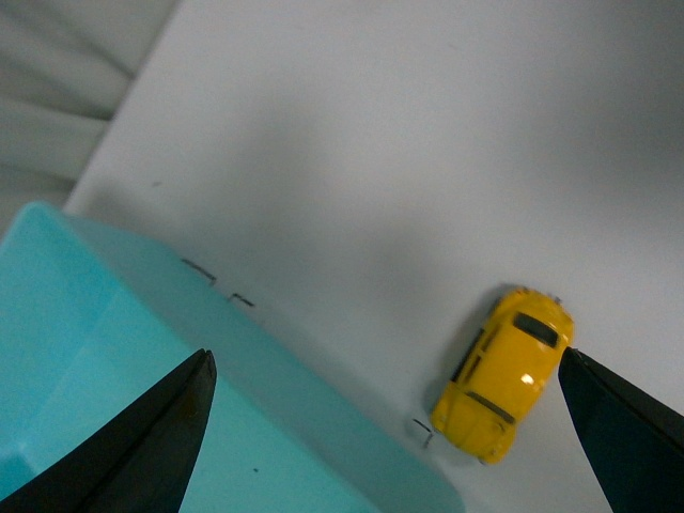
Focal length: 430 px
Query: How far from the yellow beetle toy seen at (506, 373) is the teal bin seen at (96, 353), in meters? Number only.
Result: 0.324
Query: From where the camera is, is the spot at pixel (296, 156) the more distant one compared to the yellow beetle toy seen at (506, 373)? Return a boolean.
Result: True
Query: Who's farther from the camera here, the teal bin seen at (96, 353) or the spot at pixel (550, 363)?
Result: teal bin seen at (96, 353)
